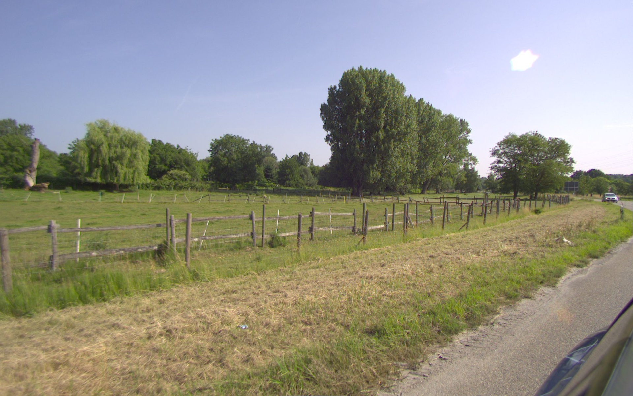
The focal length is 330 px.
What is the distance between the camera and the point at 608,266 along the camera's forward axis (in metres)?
6.99

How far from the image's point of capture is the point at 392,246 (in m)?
11.2

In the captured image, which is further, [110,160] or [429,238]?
[110,160]

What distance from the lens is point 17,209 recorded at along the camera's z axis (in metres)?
32.0

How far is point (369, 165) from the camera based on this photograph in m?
76.6

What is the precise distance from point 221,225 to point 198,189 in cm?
5962

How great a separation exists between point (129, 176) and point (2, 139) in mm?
33762

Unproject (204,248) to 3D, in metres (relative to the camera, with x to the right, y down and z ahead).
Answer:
(-3.86, 1.86, 11.68)

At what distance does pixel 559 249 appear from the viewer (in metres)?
8.18

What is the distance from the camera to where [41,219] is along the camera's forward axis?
24781 millimetres

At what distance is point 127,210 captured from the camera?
33612mm

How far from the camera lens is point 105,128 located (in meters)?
59.4

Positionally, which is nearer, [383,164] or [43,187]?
[43,187]

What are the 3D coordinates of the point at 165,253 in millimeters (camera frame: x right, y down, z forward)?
(-4277, 1664, 9523)

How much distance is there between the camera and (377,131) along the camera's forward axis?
76379 millimetres

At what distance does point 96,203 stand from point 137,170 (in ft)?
68.0

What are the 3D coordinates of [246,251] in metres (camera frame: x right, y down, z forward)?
(-2.27, 1.91, 11.24)

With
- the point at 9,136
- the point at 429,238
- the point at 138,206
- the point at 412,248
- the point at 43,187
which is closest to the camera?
the point at 412,248

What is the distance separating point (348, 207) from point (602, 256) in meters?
37.9

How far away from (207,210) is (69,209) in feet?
44.3

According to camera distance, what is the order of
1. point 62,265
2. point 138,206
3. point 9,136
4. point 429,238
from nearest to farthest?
point 62,265, point 429,238, point 138,206, point 9,136

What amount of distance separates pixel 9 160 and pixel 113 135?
90.1 ft

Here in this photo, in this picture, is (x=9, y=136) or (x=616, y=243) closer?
(x=616, y=243)
